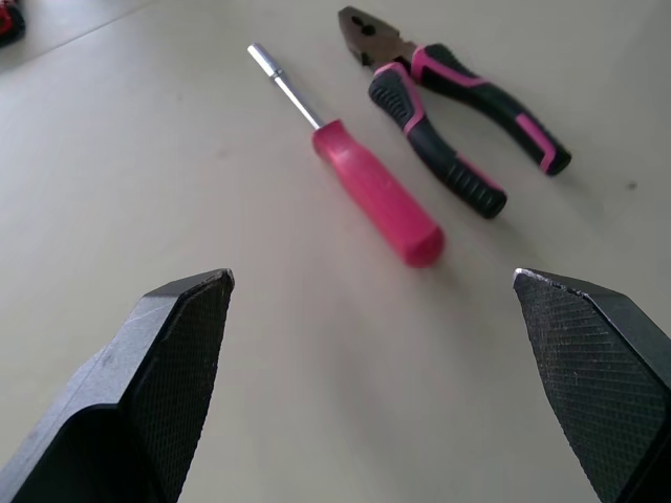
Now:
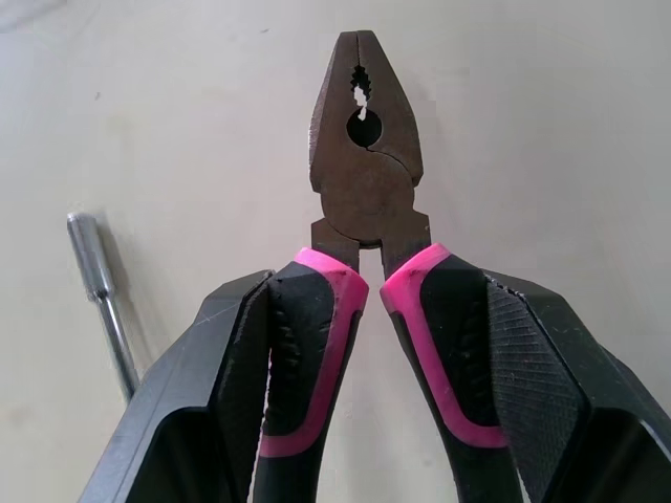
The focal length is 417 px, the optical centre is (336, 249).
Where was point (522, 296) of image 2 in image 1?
on the gripper
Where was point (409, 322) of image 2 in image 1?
moved
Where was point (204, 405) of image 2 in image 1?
on the gripper
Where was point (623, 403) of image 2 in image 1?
on the gripper
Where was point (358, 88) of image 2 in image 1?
out of view
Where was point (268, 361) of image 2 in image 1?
on the gripper
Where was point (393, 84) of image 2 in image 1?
out of view
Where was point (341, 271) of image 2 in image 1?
moved
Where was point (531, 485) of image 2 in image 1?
on the gripper
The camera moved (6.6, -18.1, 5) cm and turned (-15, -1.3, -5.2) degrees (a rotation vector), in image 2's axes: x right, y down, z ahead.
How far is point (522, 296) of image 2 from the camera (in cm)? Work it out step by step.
Match in image 1: it moves with the camera, so can't triangulate
Depth by eye ≈ 7.0 cm
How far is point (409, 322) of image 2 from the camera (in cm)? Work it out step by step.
Match in image 1: it moved, so can't triangulate
Depth by eye ≈ 7.9 cm
